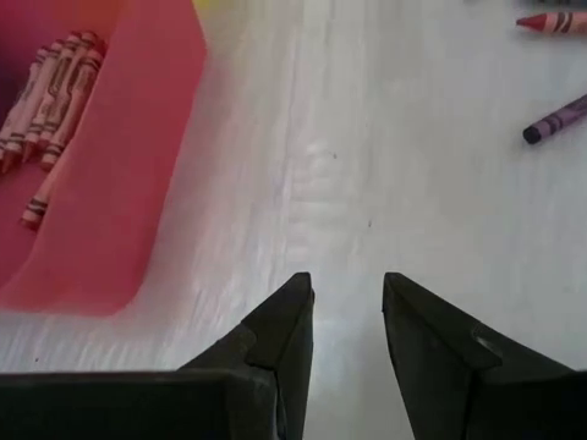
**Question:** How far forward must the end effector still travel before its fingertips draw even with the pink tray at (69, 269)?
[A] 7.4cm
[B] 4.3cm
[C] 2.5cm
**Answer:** [C] 2.5cm

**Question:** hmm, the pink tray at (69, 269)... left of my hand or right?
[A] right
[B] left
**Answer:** [B] left

